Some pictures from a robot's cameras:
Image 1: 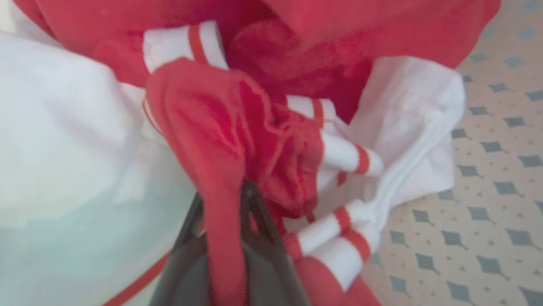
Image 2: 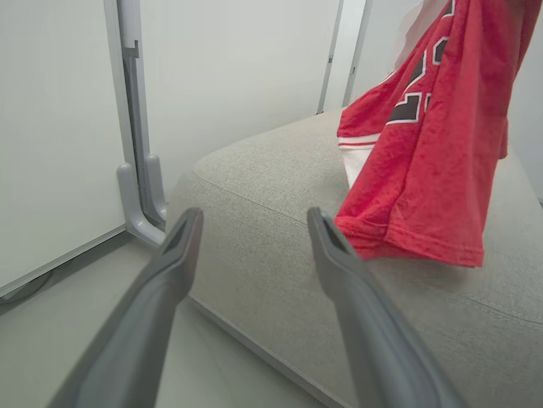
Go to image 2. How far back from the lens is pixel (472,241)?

Pixel (472,241) sits about 9.1 in away.

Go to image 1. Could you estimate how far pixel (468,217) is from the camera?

Close to 4.6 in.

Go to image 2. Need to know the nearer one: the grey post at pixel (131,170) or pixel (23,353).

Pretty sure it's pixel (23,353).

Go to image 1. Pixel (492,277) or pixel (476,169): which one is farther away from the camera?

Pixel (476,169) is the farther one.

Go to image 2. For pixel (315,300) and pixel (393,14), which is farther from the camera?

Pixel (393,14), by depth.

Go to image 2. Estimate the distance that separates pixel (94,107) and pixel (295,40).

The distance is about 32.4 in.

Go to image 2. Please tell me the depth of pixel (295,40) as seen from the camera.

It's about 41.6 in away.

